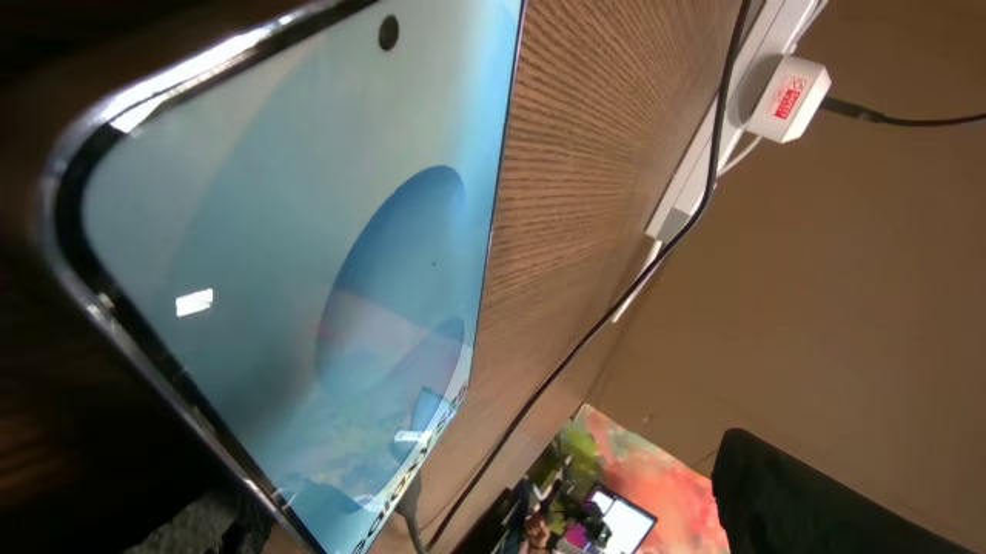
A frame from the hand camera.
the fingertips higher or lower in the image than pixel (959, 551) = higher
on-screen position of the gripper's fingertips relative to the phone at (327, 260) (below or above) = below
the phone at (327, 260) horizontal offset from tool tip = 2.5 centimetres left
